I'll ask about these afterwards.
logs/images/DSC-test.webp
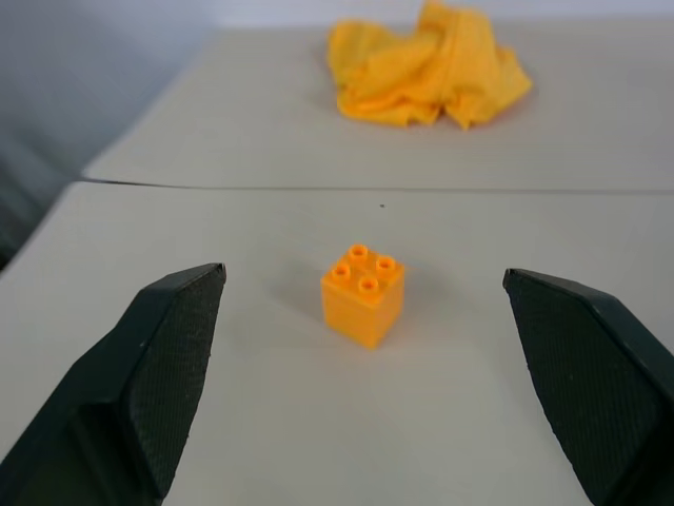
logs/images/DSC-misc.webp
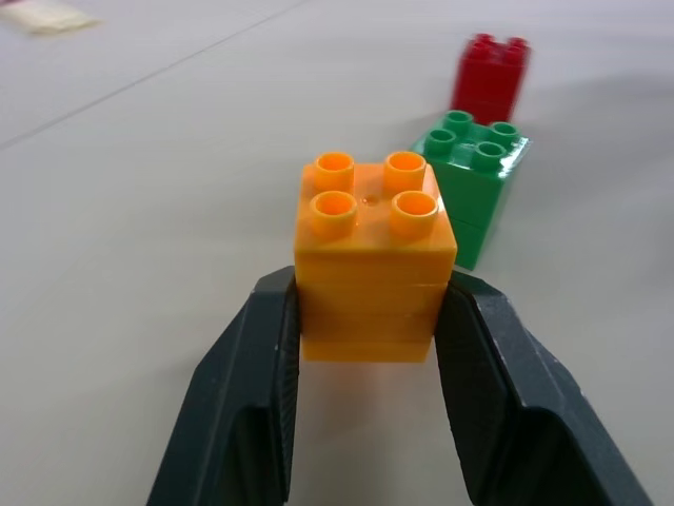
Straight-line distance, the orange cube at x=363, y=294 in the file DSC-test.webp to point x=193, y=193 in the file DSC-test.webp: 0.20 m.
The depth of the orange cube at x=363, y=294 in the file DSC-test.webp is 0.20 m.
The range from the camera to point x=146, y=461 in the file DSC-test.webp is 0.06 m.
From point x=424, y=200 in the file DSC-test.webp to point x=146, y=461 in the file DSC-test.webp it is 0.28 m.
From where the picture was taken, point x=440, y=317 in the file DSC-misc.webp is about 0.09 m away.
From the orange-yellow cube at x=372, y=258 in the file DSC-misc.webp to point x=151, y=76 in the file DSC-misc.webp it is 0.27 m.
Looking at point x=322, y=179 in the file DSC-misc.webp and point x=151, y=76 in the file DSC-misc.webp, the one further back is point x=151, y=76 in the file DSC-misc.webp.
